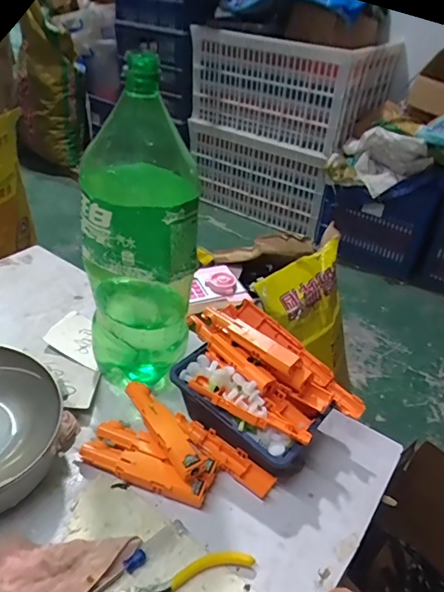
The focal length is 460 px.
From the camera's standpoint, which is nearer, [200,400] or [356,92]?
[200,400]

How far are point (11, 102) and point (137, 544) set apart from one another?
1004mm

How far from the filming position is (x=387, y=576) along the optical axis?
99.0cm

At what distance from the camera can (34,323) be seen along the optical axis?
0.575 meters

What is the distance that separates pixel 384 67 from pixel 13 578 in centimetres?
172.2

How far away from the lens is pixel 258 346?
1.468 ft

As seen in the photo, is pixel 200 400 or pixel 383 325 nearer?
pixel 200 400

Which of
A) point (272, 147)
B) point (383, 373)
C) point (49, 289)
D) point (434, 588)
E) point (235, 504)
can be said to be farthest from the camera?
point (272, 147)

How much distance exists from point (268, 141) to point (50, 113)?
3.204ft

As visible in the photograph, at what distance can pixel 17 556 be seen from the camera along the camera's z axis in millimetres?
344

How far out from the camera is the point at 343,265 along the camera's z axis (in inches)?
75.03

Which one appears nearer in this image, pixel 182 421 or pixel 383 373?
pixel 182 421

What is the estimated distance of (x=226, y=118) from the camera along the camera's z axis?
1.899 metres

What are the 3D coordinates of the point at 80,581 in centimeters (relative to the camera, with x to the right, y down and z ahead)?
(-10.3, 20.8, 33.6)

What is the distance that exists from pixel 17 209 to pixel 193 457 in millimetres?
911

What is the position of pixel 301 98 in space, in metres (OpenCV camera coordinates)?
(0.284, -0.707, 1.653)

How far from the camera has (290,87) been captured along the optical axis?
1654 millimetres

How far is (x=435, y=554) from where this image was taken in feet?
3.276

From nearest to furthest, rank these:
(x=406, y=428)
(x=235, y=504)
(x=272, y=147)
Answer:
1. (x=235, y=504)
2. (x=406, y=428)
3. (x=272, y=147)

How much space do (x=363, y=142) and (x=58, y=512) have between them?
149.1 centimetres

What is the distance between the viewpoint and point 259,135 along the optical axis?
1868mm

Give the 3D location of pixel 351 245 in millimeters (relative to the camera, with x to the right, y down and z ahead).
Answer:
(517, -203, 1845)

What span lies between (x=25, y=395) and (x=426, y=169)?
151.5 cm
